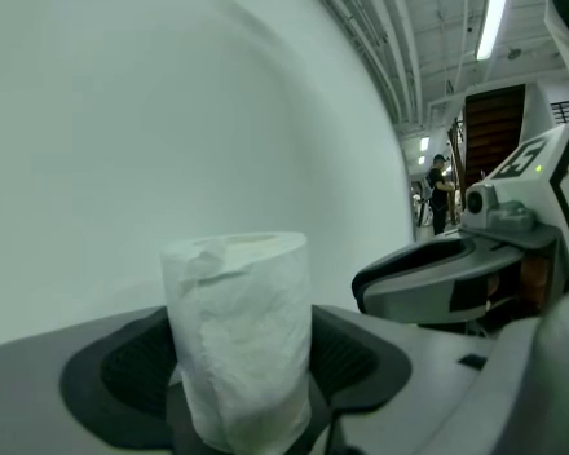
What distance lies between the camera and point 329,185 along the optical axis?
341 millimetres

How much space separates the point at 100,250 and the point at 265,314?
9.6cm

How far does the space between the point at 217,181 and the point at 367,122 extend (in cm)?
93.5

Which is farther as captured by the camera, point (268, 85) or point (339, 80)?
point (339, 80)

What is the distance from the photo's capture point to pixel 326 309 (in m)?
0.091

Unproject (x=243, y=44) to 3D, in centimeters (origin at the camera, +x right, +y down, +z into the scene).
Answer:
(-4.0, -23.7, 18.9)

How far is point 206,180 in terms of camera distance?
140 millimetres

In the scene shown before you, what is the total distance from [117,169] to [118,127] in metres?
0.029

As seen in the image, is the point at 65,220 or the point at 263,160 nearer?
the point at 65,220

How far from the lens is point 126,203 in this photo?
0.296ft

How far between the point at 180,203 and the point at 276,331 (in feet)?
0.336

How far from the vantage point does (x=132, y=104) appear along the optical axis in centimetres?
9.0

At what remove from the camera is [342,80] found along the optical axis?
1.935ft

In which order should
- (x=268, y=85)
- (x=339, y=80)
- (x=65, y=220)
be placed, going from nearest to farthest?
1. (x=65, y=220)
2. (x=268, y=85)
3. (x=339, y=80)

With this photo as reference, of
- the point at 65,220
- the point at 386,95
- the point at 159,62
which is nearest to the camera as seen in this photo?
the point at 65,220

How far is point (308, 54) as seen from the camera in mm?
373

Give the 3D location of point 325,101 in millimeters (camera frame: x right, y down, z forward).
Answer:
(101, -278, 394)

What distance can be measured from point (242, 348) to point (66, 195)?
116 millimetres

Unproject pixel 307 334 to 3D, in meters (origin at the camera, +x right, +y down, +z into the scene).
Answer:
(0.011, 0.047, 0.083)

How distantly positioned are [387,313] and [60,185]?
211 mm

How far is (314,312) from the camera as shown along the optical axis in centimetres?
9.0

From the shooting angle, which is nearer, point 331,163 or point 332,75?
point 331,163

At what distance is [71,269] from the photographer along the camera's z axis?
64 mm
